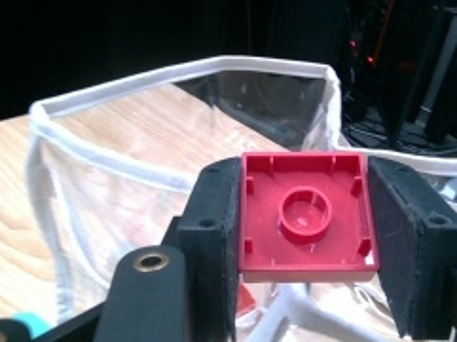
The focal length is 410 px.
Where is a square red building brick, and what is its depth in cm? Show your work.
Location: (306, 213)
Edges: (308, 152), (308, 282)
Size in pixels = 282 - 152 = 130 px
Physical size ~ 3.3 cm
Depth = focal length * physical size / size in pixels = 410 * 3.3 / 130 = 10.4 cm
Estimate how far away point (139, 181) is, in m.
0.19
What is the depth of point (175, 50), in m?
1.59
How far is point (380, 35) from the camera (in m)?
2.02
